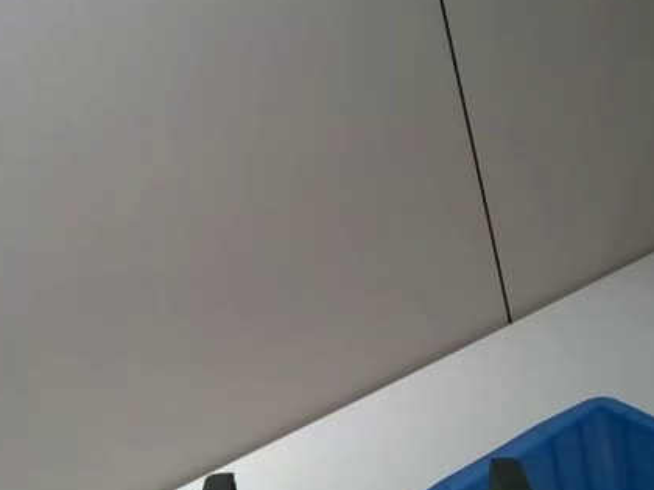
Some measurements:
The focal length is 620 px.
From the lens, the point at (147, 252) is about 51.7 centimeters away.
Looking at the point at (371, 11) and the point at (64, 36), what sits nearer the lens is the point at (64, 36).
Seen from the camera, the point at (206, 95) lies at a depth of 52.0 centimeters.
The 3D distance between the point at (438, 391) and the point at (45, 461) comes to 35.3 centimeters.
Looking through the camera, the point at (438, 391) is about 57.6 centimeters away.
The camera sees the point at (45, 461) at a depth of 50.6 centimeters.
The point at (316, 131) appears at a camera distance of 56.2 centimeters.
